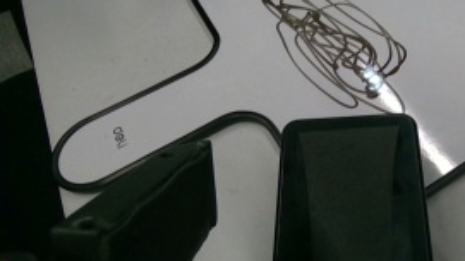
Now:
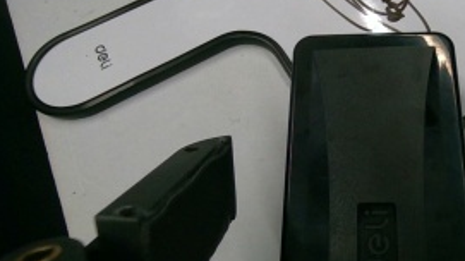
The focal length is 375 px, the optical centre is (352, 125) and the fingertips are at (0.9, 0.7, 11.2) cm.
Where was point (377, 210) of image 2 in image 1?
out of view
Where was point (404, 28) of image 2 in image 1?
[380, 104]
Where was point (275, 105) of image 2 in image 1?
[268, 176]
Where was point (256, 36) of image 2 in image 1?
[253, 115]
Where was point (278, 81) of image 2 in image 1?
[272, 154]
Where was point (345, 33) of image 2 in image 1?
[326, 116]
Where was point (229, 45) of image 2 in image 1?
[229, 123]
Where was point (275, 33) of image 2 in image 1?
[269, 112]
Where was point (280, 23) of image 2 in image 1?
[274, 102]
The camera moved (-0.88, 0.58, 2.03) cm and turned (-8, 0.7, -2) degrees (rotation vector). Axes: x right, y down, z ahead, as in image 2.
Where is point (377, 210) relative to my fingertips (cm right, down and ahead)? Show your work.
Match in image 1: out of view, so can't triangulate
Estimated depth ≈ 9.4 cm
Right of the camera = (x - centre x) × depth / focal length = (377 - 352) × 9.4 / 375 = 0.6 cm
Down from the camera = (y - centre y) × depth / focal length = (210 - 125) × 9.4 / 375 = 2.1 cm
From the fingertips = (right, down, depth) - fingertips = (0.6, 2.1, 9.4) - (0.9, 0.7, 11.2) = (-0.3, 1.4, -1.8) cm
Is that point where the fingertips would close? yes
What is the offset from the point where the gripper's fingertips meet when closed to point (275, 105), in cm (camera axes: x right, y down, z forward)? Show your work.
Match in image 1: (268, 176)
Lens distortion: small
With the camera's turn undone = (268, 176) rotated by (8, -0.7, 2) degrees = (263, 120)
Disparity in y = 120 - 105 = 15 px
Pixels from centre = 120 - 125 = -5 px
Depth = (focal length × move down - pixels from centre × move ahead) / disparity = (375 × 0.58 - (-5) × 2.03) / 15 = (217.5 - (-10.15)) / 15 = 227.65 / 15 = 15.2 cm
Right of the camera = (x - centre x) × depth / focal length = (275 - 352) × 15.2 / 375 = -3.1 cm
Down from the camera = (y - centre y) × depth / focal length = (105 - 125) × 15.2 / 375 = -0.8 cm
From the fingertips = (right, down, depth) - fingertips = (-3.1, -0.8, 15.2) - (0.9, 0.7, 11.2) = (-4.0, -1.5, 4.0) cm
Is that point where the fingertips would close? no
